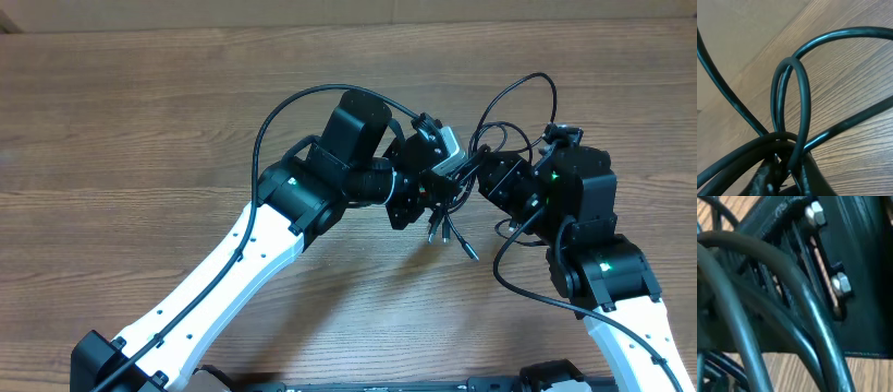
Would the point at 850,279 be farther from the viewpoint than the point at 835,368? yes
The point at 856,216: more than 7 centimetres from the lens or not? yes
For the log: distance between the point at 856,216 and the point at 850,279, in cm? 1.7 centimetres
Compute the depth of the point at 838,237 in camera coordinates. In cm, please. 11.0 centimetres
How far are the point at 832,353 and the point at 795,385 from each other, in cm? 32.3 centimetres
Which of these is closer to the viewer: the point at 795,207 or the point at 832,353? the point at 832,353
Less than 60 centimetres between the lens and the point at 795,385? yes
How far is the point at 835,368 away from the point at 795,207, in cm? 5.1 centimetres
